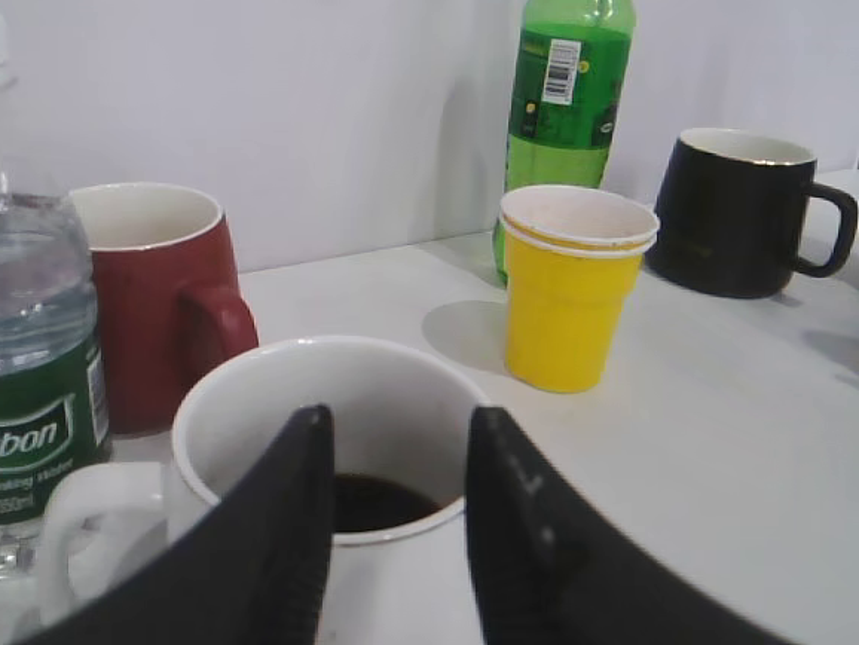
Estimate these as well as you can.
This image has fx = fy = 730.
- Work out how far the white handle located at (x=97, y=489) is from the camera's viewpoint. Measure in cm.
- 17.4cm
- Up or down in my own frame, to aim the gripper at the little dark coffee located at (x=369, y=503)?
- Down
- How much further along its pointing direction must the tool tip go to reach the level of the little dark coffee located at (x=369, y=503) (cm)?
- 8.0cm
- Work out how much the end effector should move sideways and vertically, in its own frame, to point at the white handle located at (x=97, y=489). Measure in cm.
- Left 7.0cm, then down 4.0cm
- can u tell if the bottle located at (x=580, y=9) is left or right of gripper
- Right
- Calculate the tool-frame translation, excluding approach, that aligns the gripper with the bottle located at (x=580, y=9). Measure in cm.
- Right 9.8cm, then up 5.8cm
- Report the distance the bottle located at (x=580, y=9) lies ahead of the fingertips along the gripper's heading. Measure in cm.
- 30.5cm
